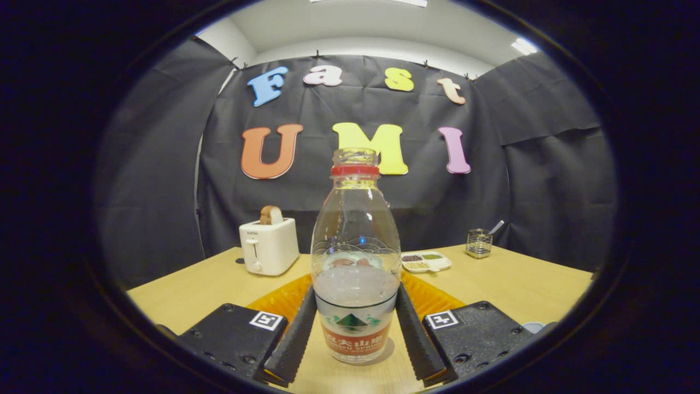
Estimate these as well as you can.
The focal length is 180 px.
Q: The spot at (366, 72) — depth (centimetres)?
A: 80.3 cm or so.
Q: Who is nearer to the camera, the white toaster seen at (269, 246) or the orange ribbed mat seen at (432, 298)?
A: The orange ribbed mat.
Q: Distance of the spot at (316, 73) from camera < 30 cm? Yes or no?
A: no
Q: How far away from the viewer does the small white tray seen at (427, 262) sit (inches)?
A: It's about 20.2 in away.
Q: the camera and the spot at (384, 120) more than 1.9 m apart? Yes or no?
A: no
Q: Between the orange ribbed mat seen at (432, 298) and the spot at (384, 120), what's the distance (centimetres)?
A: About 90.2 cm apart.
